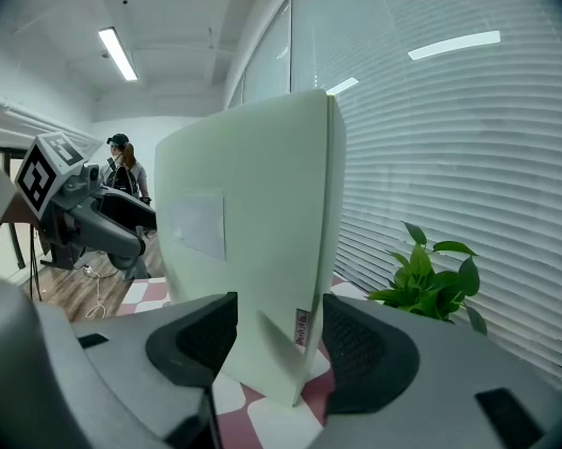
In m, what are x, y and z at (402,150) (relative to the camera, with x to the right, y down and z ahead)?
(0.286, -0.171, 0.304)

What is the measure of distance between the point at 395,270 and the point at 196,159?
0.46m

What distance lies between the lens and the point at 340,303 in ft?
0.30

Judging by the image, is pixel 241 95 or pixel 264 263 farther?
pixel 241 95

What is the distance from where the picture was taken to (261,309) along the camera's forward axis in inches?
4.84

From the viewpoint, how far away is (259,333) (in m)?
0.13

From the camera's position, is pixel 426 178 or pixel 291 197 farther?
pixel 426 178

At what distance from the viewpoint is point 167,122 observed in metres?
2.61

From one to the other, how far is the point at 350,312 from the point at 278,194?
0.273 feet

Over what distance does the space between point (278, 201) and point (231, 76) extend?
10.818ft

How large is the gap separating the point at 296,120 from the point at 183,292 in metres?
0.22

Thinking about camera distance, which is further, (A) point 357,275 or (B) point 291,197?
(A) point 357,275

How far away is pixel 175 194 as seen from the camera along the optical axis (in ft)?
0.49

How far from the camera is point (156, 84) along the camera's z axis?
2.24 metres

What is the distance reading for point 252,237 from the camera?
0.12 meters

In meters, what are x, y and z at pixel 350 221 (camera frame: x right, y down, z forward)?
(0.215, -0.009, 0.479)

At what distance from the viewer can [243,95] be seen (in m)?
1.47

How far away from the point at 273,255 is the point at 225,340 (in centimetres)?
6.6

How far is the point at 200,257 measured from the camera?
0.14 meters

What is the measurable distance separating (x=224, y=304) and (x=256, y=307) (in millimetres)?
41

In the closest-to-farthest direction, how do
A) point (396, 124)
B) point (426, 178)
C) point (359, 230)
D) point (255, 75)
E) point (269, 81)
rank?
point (426, 178) → point (396, 124) → point (359, 230) → point (269, 81) → point (255, 75)

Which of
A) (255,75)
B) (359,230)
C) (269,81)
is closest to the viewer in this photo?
(359,230)

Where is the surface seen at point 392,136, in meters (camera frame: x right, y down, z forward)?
(0.276, -0.213, 0.317)
